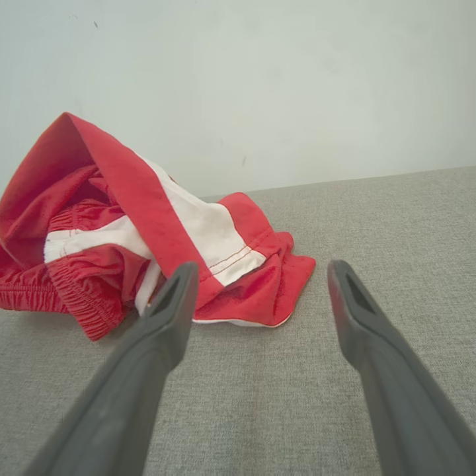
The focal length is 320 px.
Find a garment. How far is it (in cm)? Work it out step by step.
Position in the image: (102, 225)
Edges: (3, 196), (280, 323)
Apparent size = √((280 - 3)² + (323 - 196)²) = 305 px
Physical size ≈ 19.8 cm
Depth = focal length × physical size / apparent size = 320 × 19.8 / 305 = 20.8 cm
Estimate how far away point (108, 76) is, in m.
0.535
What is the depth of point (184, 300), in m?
0.095
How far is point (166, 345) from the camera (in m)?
0.084
